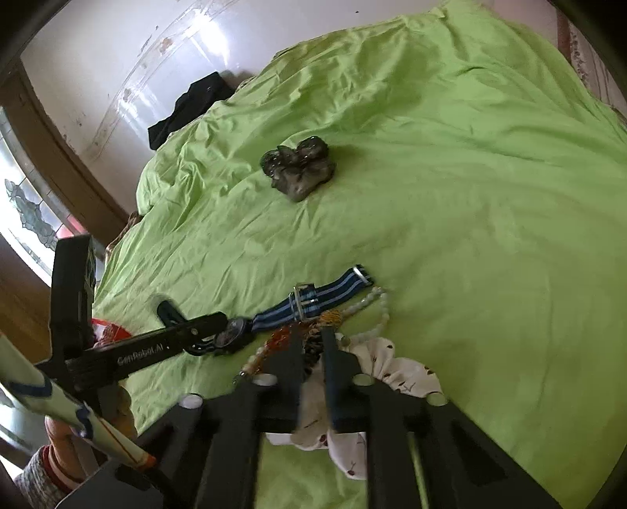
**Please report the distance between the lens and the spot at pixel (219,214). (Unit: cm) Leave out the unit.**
37.6

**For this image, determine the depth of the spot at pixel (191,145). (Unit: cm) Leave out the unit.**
43.5

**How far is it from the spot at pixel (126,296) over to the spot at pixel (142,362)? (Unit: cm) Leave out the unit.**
41.4

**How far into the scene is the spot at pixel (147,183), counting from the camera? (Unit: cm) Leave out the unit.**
55.8

